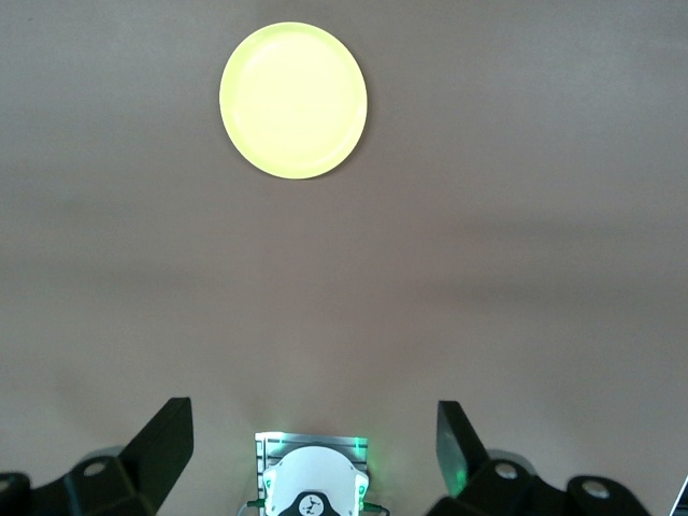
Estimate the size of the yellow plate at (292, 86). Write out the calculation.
Physical size ≈ 18.7 cm
Edges: (238, 45), (347, 154)
Size in pixels = √((347 - 238)² + (154 - 45)²) = 154 px
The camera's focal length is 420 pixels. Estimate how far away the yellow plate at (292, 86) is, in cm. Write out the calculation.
Distance = focal length · physical size / size in pixels = 420 · 18.7 / 154 = 51.0 cm
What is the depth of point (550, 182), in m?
0.564
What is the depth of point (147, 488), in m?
0.116
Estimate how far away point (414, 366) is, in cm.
66.4
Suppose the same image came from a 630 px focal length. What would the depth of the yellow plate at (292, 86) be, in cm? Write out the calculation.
Distance = focal length · physical size / size in pixels = 630 · 18.7 / 154 = 76.5 cm
